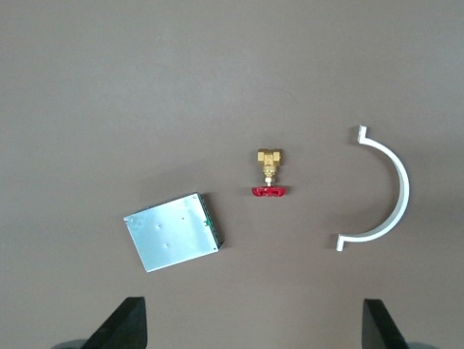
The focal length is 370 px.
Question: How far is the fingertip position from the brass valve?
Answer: The brass valve is 41.1 centimetres away.

